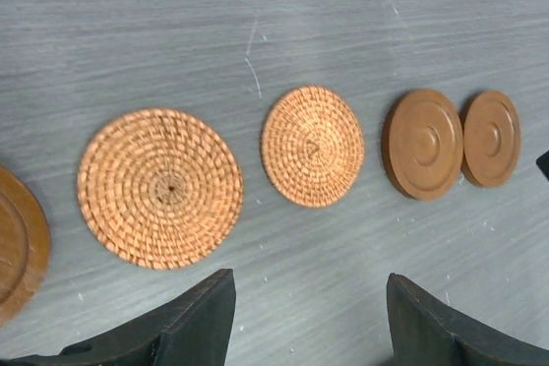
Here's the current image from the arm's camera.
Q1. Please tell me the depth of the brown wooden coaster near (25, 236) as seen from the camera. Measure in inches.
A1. 8.5

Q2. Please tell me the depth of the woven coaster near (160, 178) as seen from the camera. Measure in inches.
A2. 10.1

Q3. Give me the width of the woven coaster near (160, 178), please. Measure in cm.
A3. 10.5

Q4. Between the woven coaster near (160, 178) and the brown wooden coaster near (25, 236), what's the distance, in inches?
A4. 3.3

